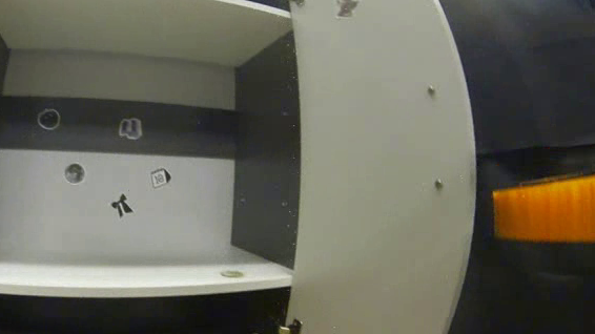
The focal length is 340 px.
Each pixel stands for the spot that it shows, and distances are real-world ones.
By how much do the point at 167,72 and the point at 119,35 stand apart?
15.7 cm

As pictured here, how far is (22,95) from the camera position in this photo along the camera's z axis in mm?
468

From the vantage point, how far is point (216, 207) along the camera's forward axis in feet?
2.280

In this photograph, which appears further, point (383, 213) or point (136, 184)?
point (136, 184)

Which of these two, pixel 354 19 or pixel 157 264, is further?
pixel 157 264

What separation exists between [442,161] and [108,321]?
2.091ft

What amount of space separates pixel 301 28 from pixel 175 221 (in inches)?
18.89

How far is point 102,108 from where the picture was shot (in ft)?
1.849

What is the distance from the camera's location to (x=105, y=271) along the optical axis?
0.396m

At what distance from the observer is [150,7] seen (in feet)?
1.416

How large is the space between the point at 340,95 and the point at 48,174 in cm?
52.7

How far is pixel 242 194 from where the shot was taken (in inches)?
26.76

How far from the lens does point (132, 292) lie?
0.348 metres

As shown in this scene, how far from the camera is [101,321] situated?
0.502 metres

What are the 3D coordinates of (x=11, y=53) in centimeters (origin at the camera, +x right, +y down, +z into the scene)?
(-52.9, -28.7, 45.2)

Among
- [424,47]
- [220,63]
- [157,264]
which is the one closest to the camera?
[424,47]

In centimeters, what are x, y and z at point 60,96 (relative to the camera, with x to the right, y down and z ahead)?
(-43.6, -17.1, 51.4)

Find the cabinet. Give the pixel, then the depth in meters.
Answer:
(121, 160), 0.581 meters
